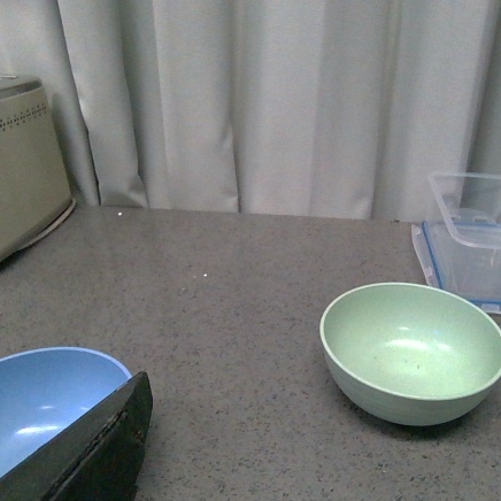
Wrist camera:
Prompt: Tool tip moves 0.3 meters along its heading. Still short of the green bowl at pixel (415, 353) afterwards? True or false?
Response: False

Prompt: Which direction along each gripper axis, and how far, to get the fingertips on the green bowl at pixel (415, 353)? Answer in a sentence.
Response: In the end effector's own frame, reaching the green bowl at pixel (415, 353) takes a move of 96 millimeters right, 179 millimeters down and 233 millimeters forward.

